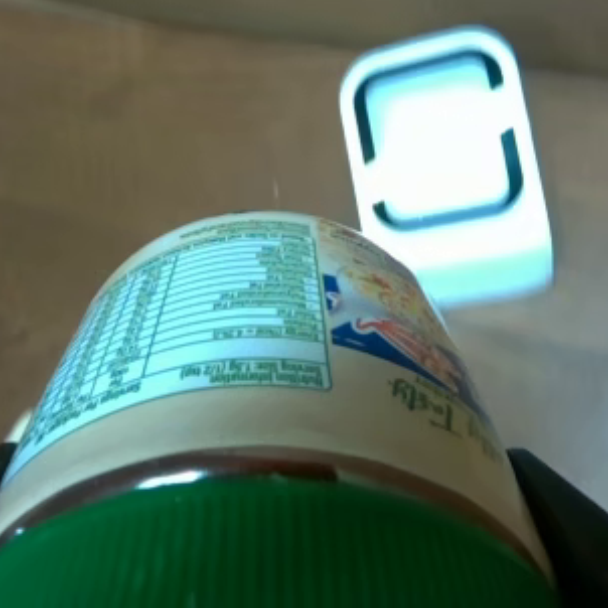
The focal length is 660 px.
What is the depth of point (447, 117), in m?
0.322
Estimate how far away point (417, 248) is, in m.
0.325
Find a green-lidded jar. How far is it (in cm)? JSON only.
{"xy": [258, 466], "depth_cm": 6.1}
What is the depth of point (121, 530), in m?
0.057
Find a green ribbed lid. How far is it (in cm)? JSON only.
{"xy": [254, 540], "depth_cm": 5.5}
